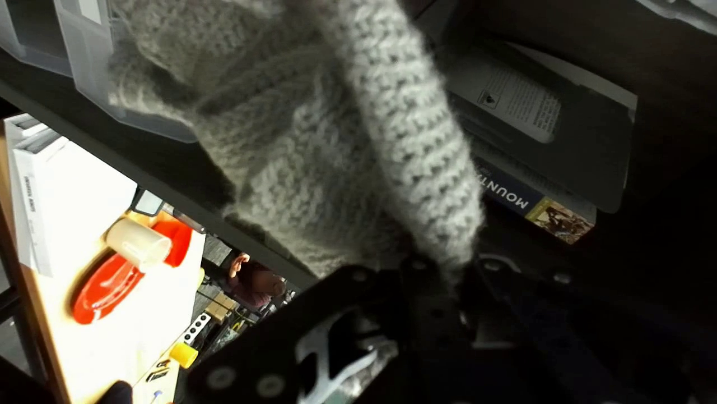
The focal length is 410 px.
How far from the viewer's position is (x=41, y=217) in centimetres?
68.9

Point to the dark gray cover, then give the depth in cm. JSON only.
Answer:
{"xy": [589, 151], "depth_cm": 38.9}

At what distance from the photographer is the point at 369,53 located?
0.12 metres

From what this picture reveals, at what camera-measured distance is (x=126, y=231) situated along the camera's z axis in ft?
3.16

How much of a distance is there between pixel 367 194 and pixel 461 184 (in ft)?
0.10

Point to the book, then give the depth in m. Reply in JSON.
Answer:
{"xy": [529, 207], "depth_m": 0.406}

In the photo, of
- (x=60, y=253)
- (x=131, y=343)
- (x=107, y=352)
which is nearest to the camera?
(x=60, y=253)

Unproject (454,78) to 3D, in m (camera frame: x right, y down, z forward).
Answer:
(0.096, -0.124, 0.415)

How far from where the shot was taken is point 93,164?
28.76 inches

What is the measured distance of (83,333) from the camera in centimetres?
114.2

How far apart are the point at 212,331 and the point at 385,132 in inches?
206.33

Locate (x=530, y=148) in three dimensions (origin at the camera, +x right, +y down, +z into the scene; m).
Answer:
(0.157, -0.049, 0.377)

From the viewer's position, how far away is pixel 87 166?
28.42 inches

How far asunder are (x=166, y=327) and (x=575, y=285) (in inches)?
74.81

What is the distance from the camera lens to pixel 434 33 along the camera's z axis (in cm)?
34.6

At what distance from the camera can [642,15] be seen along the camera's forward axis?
0.42m

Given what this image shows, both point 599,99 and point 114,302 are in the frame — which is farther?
point 114,302

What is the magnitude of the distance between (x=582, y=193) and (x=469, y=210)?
0.28m

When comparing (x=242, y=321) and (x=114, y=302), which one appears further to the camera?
(x=242, y=321)
